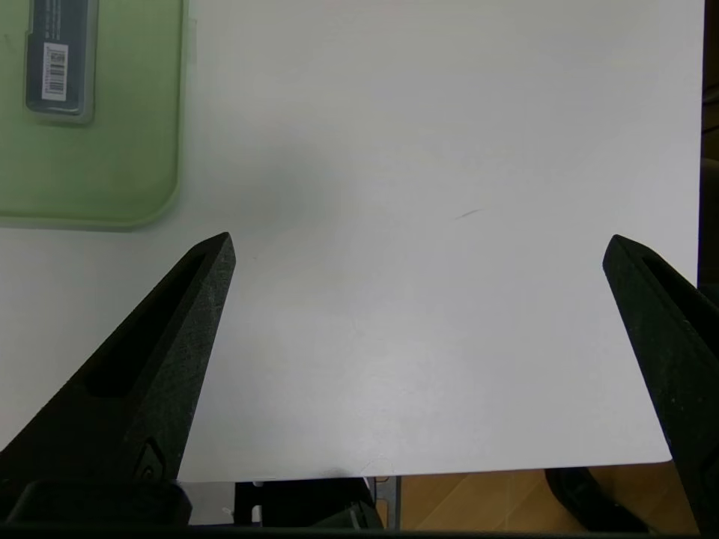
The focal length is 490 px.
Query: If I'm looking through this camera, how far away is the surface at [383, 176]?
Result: 34.7 centimetres
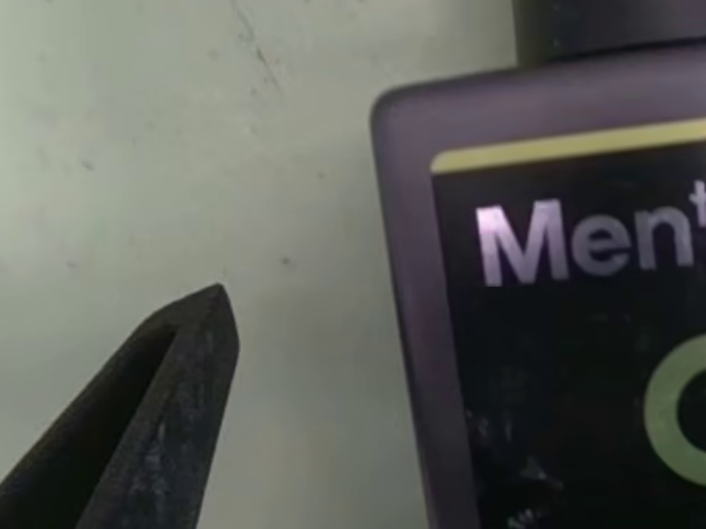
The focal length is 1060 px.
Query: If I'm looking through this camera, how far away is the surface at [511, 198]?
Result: 10.3 centimetres
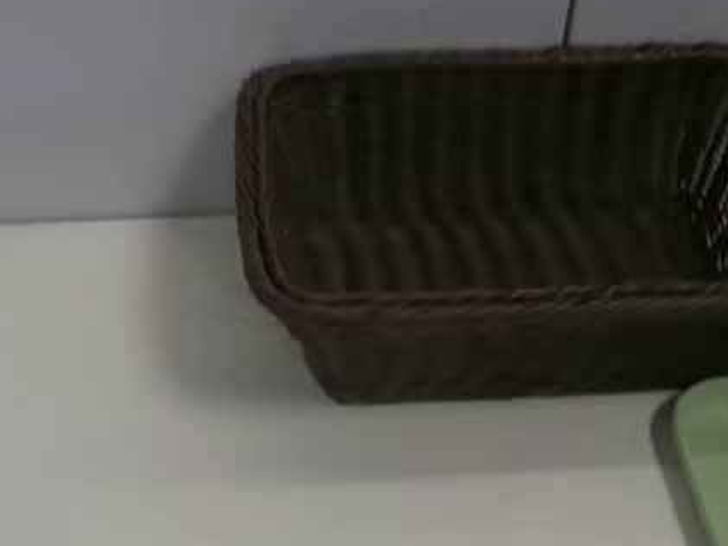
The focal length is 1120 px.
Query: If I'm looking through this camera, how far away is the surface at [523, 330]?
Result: 51.2 centimetres
